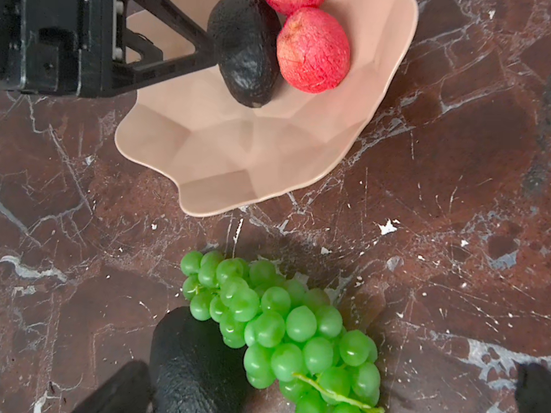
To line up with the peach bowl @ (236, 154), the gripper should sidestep left.
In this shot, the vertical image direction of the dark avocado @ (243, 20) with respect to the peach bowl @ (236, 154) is up.
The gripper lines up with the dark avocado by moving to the left.
